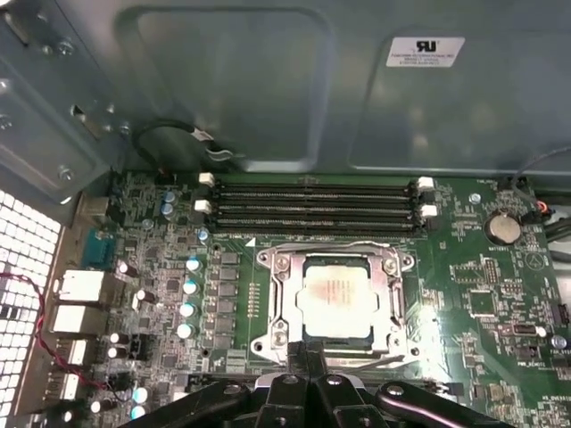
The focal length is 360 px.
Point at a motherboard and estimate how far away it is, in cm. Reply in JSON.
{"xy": [421, 280], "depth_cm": 22.9}
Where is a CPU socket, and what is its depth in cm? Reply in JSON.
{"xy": [335, 294], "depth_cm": 21.9}
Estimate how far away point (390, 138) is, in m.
0.218
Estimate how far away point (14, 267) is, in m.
0.173
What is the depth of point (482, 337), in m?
0.216
